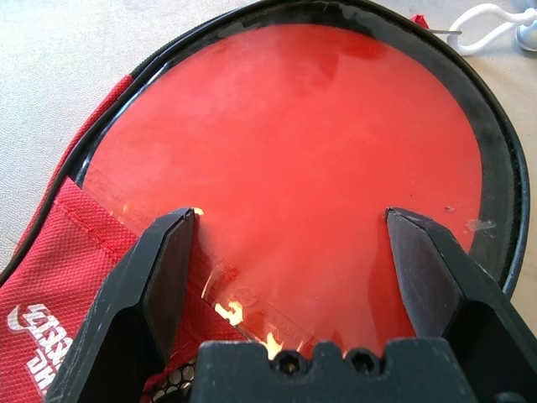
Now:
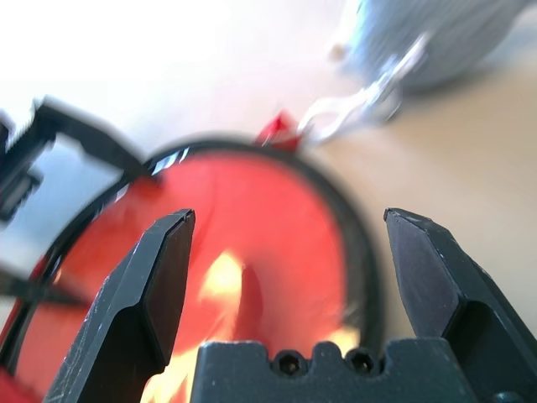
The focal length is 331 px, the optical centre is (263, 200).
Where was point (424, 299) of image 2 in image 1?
on the gripper
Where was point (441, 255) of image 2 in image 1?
on the gripper
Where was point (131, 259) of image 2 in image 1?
on the gripper
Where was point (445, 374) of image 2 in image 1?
on the gripper
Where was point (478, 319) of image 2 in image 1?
on the gripper
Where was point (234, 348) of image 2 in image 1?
on the gripper
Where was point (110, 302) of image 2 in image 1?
on the gripper
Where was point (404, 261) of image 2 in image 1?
on the gripper
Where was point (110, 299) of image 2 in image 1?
on the gripper
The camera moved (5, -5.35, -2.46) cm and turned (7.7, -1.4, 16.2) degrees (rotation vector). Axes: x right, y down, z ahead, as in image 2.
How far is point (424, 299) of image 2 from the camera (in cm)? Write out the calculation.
In image 1: it moves with the camera, so can't triangulate
Depth by eye: about 9.1 cm
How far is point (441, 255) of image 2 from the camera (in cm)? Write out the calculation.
In image 1: it moves with the camera, so can't triangulate
Depth by eye: about 8.6 cm
